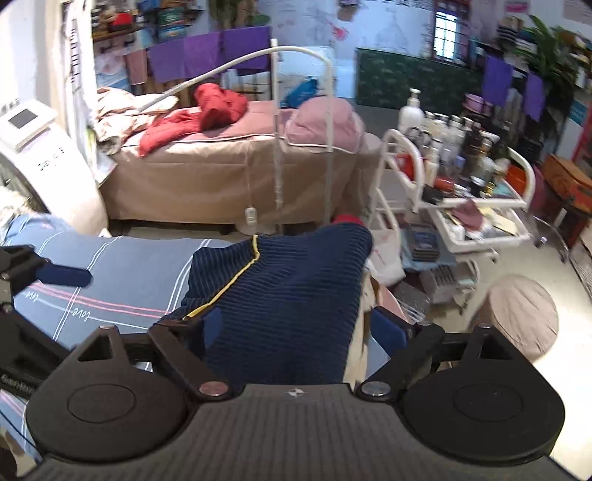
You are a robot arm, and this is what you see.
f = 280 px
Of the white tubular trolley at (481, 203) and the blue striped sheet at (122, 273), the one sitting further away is the white tubular trolley.
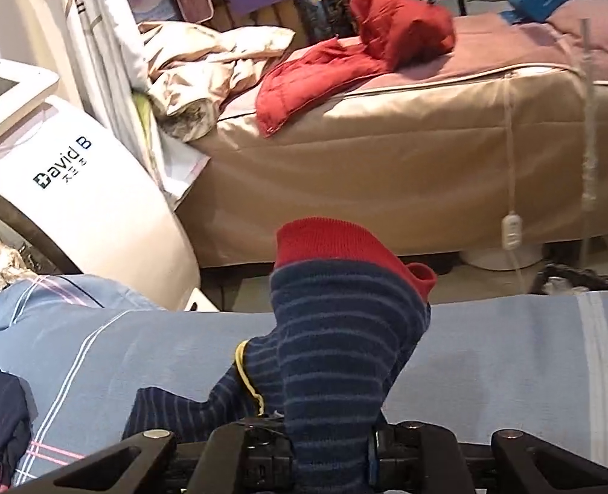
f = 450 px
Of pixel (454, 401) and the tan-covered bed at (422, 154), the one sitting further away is the tan-covered bed at (422, 154).
